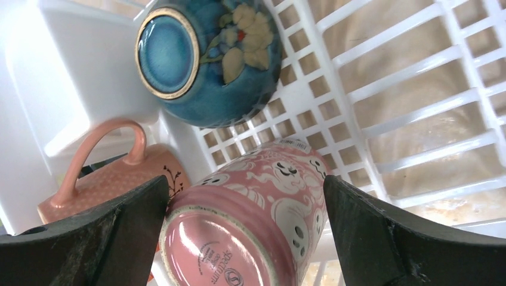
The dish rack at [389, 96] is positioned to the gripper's right.
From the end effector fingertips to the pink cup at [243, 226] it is 3.4 centimeters.
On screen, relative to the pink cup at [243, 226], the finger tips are higher.
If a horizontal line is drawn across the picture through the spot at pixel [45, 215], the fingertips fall above it.
